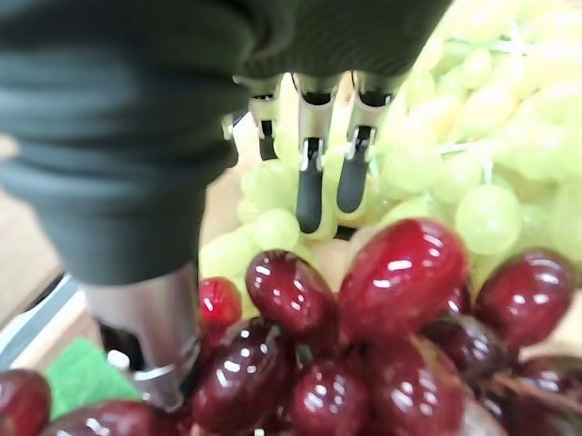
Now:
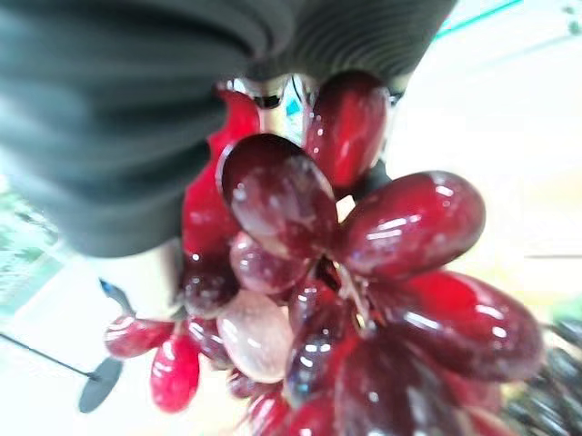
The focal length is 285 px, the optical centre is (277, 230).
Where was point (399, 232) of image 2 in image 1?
moved
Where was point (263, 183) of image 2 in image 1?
moved
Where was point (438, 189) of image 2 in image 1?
moved
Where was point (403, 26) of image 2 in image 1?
on the gripper
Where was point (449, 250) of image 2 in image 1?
moved
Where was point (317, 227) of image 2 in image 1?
moved
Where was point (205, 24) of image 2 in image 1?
on the gripper
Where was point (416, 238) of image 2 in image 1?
moved
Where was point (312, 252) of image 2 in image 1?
moved
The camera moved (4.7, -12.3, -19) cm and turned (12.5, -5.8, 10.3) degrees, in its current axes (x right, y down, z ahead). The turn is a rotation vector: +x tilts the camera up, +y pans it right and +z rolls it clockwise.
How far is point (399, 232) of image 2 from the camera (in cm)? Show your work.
In image 1: it moved, so can't triangulate
Depth by eye ≈ 7.8 cm
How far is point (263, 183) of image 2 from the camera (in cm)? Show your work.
In image 1: it moved, so can't triangulate
Depth by eye ≈ 7.8 cm
